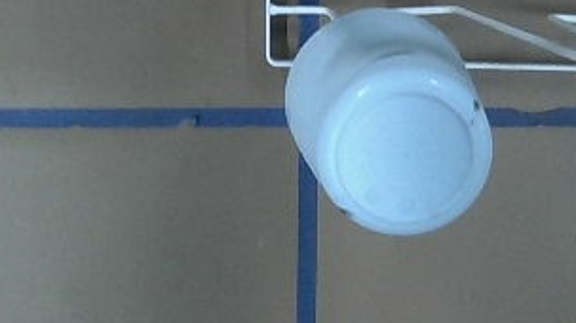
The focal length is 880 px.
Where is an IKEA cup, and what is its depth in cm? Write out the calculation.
Pixel: (388, 124)
Edges: (309, 162), (470, 82)
Size in the image = √((470 - 309)² + (162 - 82)²) = 180 px
True size ≈ 6.0 cm
Depth = focal length · true size / size in the image = 880 · 6.0 / 180 = 29.3 cm
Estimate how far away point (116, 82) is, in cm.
44.0
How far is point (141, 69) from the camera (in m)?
0.440
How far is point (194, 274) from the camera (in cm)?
45.6
